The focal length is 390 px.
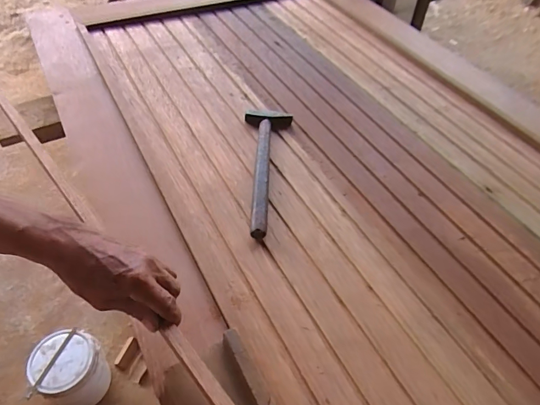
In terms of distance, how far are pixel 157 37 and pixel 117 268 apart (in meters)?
0.74

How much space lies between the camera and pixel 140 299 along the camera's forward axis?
39.9cm

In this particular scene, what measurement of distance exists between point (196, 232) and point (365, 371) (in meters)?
0.29

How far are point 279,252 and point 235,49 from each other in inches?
22.08

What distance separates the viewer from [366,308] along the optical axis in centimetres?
52.0

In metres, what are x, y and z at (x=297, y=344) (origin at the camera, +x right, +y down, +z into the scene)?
(0.034, 0.175, 0.480)

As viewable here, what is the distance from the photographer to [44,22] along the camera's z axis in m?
0.92

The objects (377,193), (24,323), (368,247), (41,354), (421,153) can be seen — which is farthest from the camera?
(24,323)

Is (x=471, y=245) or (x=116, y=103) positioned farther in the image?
(x=116, y=103)

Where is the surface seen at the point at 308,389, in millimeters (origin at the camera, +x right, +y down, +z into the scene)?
(43, 215, 448)

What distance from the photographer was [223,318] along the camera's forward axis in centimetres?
49.0

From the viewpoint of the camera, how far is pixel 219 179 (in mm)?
648

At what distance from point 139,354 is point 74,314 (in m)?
0.29

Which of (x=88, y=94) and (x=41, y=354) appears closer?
(x=88, y=94)

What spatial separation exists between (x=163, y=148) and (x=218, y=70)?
0.28 meters

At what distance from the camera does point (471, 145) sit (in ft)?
2.46

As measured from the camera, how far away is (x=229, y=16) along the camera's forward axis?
3.354ft

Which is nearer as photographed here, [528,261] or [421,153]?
[528,261]

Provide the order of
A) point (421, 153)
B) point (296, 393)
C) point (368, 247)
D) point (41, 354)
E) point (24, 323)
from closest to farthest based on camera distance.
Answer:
point (296, 393) → point (368, 247) → point (421, 153) → point (41, 354) → point (24, 323)

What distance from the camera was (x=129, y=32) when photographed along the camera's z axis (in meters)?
0.94

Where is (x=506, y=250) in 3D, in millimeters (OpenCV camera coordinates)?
(355, 72, 603)

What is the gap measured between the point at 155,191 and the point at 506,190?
0.59 m

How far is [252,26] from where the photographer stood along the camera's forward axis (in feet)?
3.29
